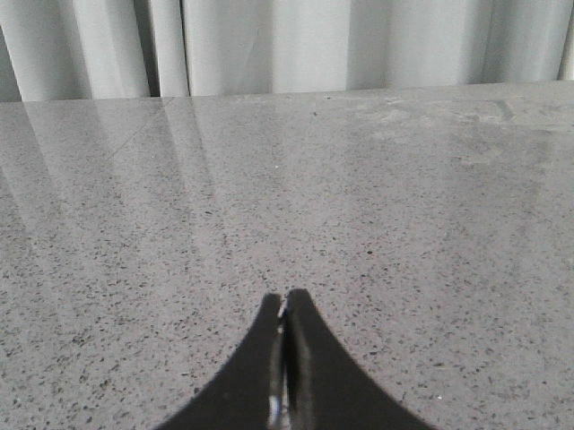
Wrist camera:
Give an estimate of the distance between the spot at (477, 228) and the spot at (90, 286). Give it in m. Just the number.
0.247
What depth does the camera see the spot at (198, 404) at? Give it in m. Just the number.
0.067
Estimate depth: the spot at (466, 374). Give it in m. Just the number.
0.193
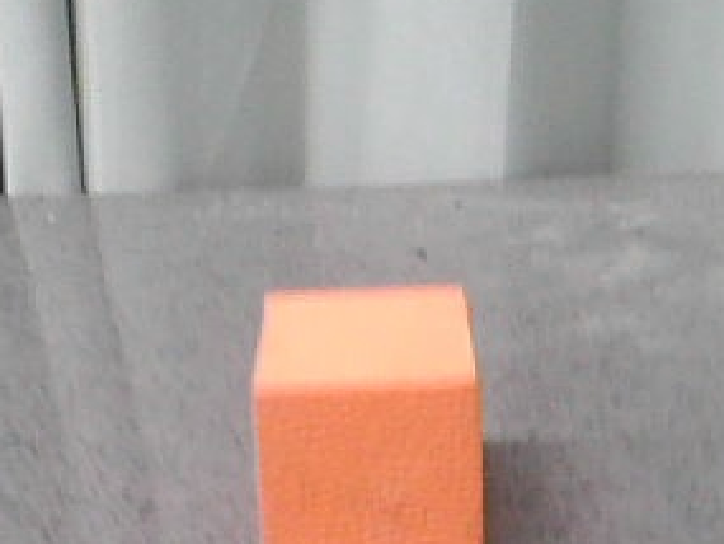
Give an estimate of the distance between the spot at (331, 209) and the spot at (138, 540). Give it in m. Just the number.
0.308
What depth does the camera see the spot at (252, 120) at? Give it in m. Just the number.
0.695
Estimate depth: the spot at (717, 102). Give it in m. Just the number.
0.675
